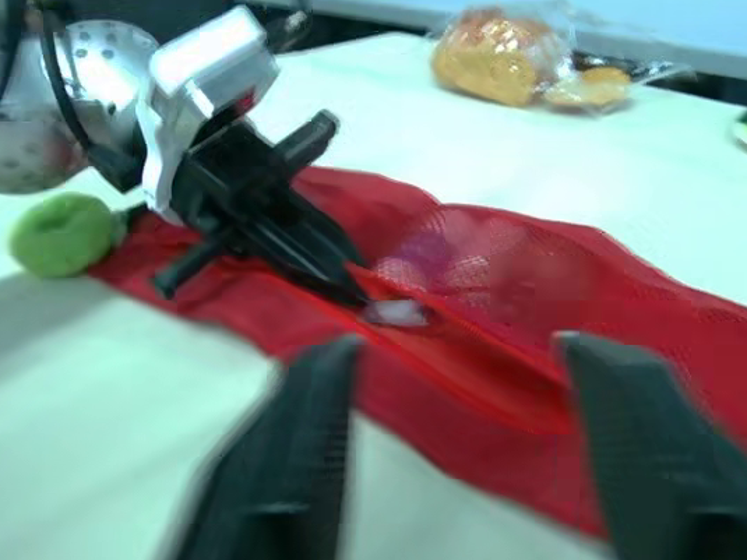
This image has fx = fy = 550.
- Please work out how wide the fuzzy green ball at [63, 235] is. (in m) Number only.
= 0.055
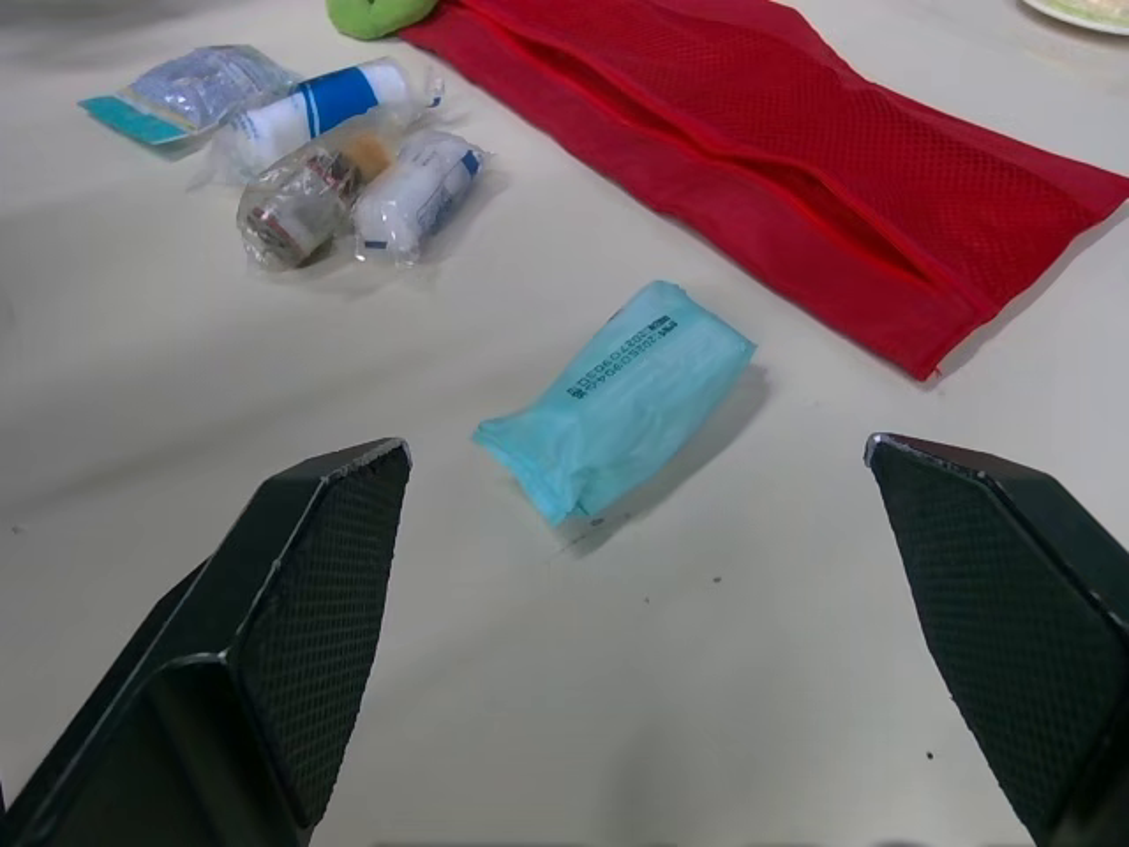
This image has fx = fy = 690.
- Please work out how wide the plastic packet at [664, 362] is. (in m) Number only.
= 0.042
